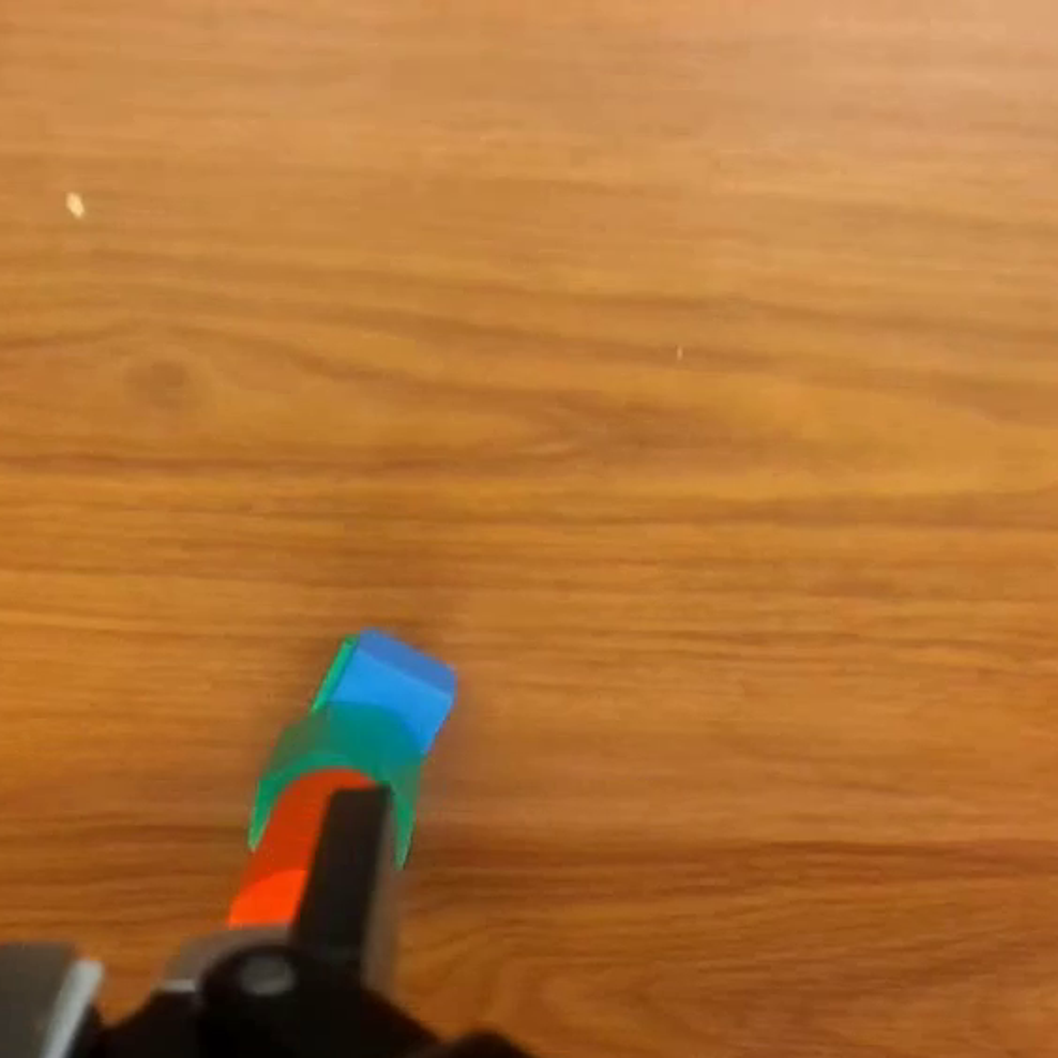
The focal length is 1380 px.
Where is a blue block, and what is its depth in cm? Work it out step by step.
Pixel: (385, 678)
Edge pixels: (334, 663), (445, 718)
Apparent span = sqrt((445 - 334)^2 + (718 - 663)^2) = 124 px
Physical span: about 3.2 cm
Depth = focal length * physical span / apparent span = 1380 * 3.2 / 124 = 35.6 cm
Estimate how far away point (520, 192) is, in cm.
36.4
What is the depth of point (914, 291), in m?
0.372
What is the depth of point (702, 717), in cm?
40.4
